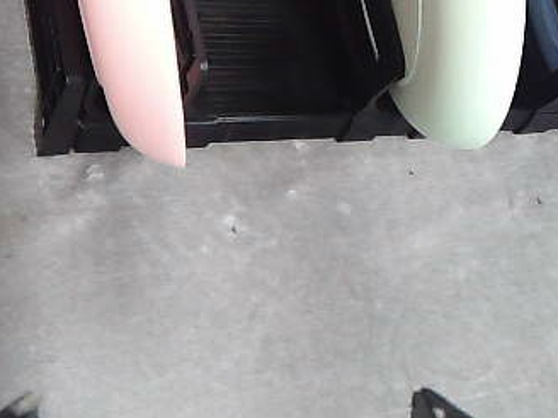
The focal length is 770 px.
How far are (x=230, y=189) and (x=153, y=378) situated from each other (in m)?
0.110

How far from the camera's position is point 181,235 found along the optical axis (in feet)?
1.299

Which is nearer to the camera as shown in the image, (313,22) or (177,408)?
(177,408)

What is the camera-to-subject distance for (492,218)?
0.487 meters

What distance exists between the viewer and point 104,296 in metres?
0.369

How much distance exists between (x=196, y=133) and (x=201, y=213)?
0.042 metres

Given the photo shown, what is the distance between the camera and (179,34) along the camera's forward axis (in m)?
0.356

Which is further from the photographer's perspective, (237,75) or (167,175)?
(237,75)

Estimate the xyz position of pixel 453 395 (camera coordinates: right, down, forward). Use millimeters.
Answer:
(97, 104, 436)

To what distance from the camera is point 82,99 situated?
13.09 inches

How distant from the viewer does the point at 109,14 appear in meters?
0.253

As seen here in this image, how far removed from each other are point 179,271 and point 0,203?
9.3 cm

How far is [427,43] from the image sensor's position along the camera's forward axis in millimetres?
346

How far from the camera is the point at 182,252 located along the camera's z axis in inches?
15.49

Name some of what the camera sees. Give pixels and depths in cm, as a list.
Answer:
- rack (250, 45): 44.5 cm

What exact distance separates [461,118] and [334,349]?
139 millimetres

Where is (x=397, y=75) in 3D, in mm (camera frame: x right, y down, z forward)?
(57, -65, 385)

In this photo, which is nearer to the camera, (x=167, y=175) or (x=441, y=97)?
(x=441, y=97)
